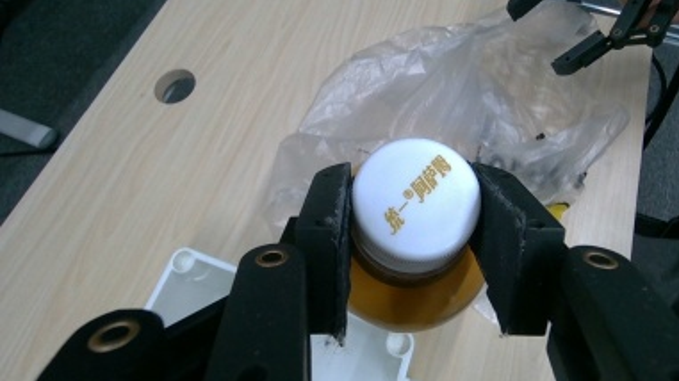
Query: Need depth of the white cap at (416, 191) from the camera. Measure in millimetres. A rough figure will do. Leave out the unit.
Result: 92
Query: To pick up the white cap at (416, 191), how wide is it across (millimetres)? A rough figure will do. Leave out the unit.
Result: 30
